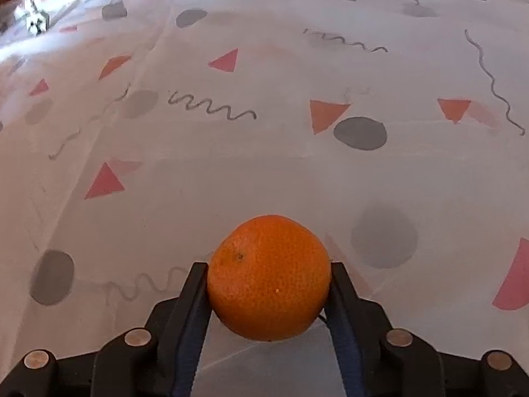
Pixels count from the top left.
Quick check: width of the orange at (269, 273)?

About 3.7cm.

